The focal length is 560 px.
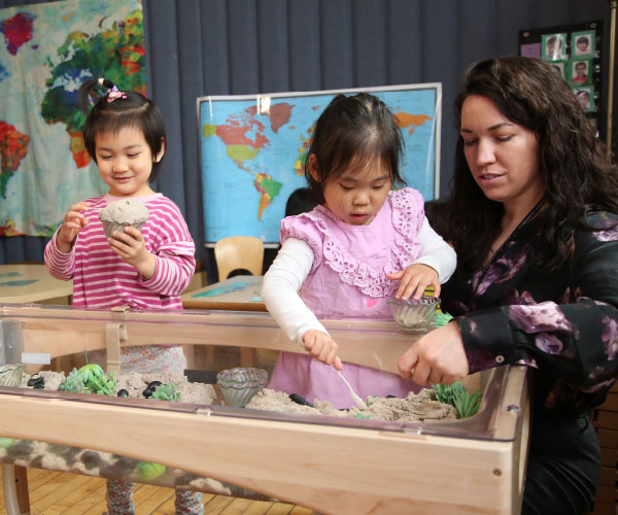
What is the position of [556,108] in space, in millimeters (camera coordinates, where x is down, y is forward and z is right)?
(-280, 1052, 466)

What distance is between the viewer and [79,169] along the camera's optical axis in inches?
171

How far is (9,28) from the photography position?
4.41m

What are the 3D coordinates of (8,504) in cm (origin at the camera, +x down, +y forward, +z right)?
(57, 130, -70)

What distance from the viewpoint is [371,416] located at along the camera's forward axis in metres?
0.86

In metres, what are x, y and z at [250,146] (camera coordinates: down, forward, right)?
(-0.78, 3.96, -0.41)

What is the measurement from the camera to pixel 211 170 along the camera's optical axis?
4031 mm

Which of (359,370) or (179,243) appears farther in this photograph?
(179,243)

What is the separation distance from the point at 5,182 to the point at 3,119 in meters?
0.50

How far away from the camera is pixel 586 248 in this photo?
98cm

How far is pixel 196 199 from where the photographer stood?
4.15 meters

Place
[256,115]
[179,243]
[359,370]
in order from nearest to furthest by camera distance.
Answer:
[359,370]
[179,243]
[256,115]

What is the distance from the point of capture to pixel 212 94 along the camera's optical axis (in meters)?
4.02

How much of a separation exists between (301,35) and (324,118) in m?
2.80

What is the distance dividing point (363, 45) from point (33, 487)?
10.1 ft

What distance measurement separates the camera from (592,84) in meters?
3.25

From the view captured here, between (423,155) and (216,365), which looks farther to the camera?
(423,155)

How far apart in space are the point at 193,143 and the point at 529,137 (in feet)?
11.0

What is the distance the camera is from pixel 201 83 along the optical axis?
4.04 m

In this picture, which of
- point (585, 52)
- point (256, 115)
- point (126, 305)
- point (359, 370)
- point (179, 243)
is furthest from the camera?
point (256, 115)

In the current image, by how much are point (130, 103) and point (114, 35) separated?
2.98 m

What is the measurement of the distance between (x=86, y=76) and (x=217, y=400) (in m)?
4.00

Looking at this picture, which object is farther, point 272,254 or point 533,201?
point 272,254
